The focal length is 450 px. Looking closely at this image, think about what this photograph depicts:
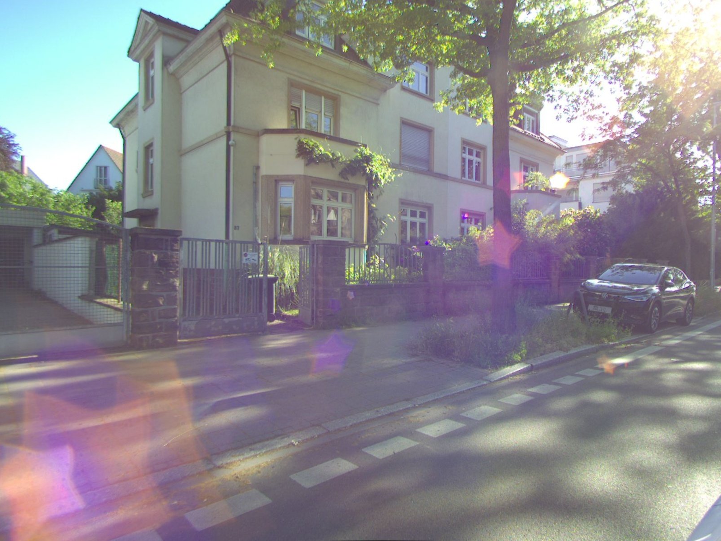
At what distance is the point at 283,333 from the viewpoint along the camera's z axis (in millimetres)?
8402

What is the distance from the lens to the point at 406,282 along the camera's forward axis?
10796 millimetres

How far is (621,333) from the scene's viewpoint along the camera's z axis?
9625 millimetres

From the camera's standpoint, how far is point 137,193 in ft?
60.0

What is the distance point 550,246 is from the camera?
1657 centimetres

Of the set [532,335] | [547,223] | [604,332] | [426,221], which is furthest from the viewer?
[547,223]

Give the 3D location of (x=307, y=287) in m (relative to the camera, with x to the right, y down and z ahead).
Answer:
(-1.14, 0.35, 9.80)

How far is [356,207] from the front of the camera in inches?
584

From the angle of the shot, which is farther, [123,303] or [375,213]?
[375,213]

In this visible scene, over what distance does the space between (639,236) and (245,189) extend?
23.2 m

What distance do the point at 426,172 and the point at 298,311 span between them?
10374 millimetres

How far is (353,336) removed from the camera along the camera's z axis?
8.24m

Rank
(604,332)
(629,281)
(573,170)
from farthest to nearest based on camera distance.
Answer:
1. (573,170)
2. (629,281)
3. (604,332)

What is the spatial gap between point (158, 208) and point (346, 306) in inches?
391

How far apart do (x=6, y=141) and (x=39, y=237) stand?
30.9 meters

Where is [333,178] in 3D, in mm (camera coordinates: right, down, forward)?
(-834, -2764, 14032)

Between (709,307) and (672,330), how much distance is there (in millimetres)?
5266

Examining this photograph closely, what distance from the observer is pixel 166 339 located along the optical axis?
731 centimetres

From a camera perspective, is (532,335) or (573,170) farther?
(573,170)

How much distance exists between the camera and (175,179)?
16.4 metres

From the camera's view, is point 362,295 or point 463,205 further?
point 463,205

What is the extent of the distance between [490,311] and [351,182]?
7.38 m

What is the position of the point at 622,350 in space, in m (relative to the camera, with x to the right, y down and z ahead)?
(4.87, 1.42, 8.11)
